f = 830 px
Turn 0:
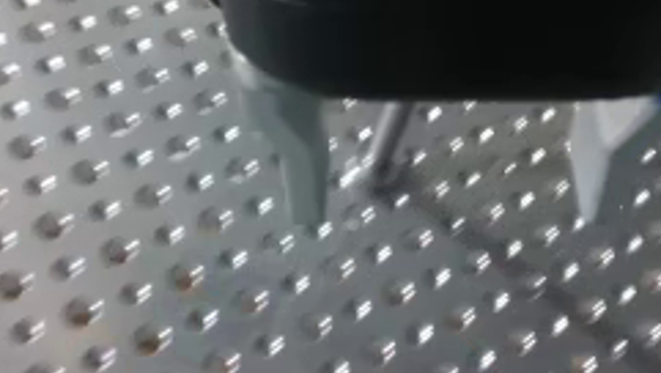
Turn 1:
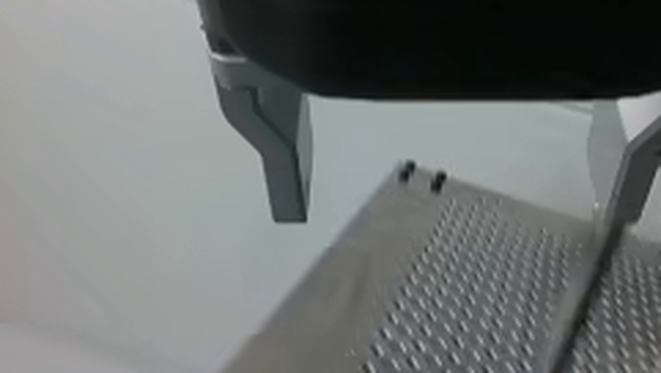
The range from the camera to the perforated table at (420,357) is 0.454 metres.
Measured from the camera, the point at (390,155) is 1.239 metres away.
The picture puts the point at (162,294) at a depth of 1.441 metres.
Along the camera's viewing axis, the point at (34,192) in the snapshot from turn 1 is 1.447 metres out.
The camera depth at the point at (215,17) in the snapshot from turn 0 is 0.298 metres.
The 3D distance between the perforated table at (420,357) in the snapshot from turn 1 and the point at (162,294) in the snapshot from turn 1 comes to 1.044 metres.
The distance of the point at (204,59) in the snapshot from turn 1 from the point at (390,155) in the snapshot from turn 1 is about 0.323 metres.
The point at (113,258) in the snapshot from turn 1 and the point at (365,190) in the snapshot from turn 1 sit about 0.468 metres from each other.
